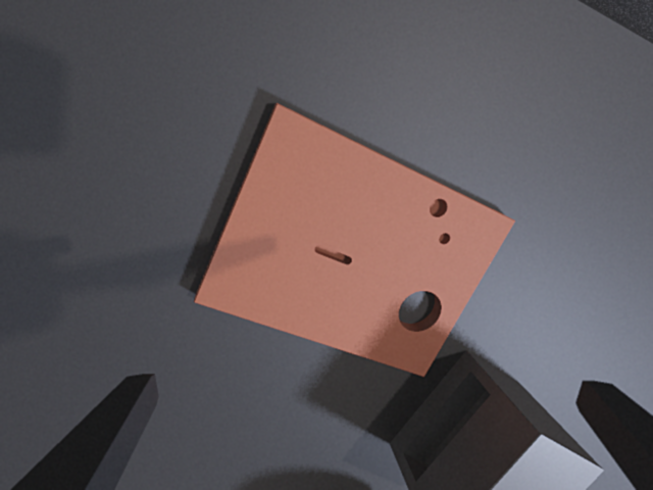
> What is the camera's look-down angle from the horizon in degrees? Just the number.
69
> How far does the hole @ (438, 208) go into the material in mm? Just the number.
5
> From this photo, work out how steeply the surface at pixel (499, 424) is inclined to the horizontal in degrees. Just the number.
90
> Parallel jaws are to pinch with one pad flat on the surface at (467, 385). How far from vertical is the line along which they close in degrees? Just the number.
1
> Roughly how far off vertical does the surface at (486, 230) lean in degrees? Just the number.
90
